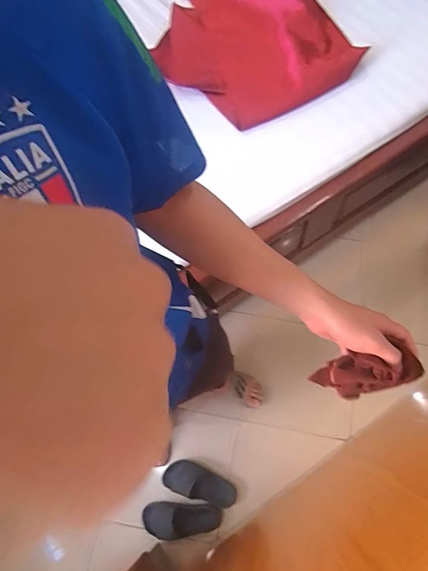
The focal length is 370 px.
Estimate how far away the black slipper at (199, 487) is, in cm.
125.8
